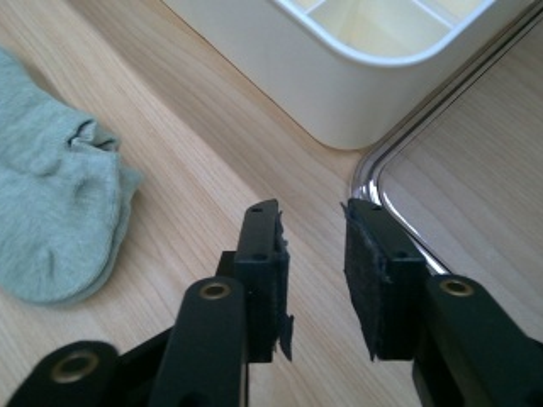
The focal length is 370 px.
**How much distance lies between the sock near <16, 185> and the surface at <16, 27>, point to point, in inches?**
4.3 in

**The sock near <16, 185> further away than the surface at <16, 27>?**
No

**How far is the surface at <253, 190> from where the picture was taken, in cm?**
18.7 cm

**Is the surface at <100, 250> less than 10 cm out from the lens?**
No

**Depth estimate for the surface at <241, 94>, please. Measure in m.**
0.206 m

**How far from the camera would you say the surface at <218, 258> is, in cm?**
17.6 cm

